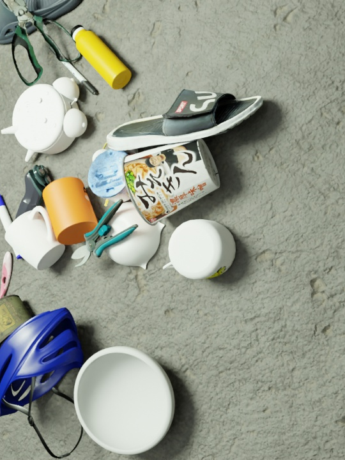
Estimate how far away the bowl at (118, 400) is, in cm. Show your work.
Edges: (123, 346), (123, 454)
Real size across the view ≈ 18.3 cm
Size in the image = 454 - 346 = 108 px
Focal length ≈ 590 px
Depth = focal length × real size / size in the image = 590 × 18.3 / 108 = 100.0 cm
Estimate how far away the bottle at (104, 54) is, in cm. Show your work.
Edges: (73, 27), (127, 84)
Real size across the view ≈ 14.0 cm
Size in the image = √((127 - 73)² + (84 - 27)²) = 79 px
Depth = focal length × real size / size in the image = 590 × 14.0 / 79 = 104.6 cm
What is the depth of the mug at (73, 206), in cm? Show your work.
Edges: (60, 178), (80, 242)
Real size across the view ≈ 12.3 cm
Size in the image = √((80 - 60)² + (242 - 178)²) = 67 px
Depth = focal length × real size / size in the image = 590 × 12.3 / 67 = 108.3 cm
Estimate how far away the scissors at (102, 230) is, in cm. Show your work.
Edges: (122, 200), (77, 266)
Real size across the view ≈ 13.6 cm
Size in the image = √((122 - 77)² + (266 - 200)²) = 80 px
Depth = focal length × real size / size in the image = 590 × 13.6 / 80 = 100.3 cm
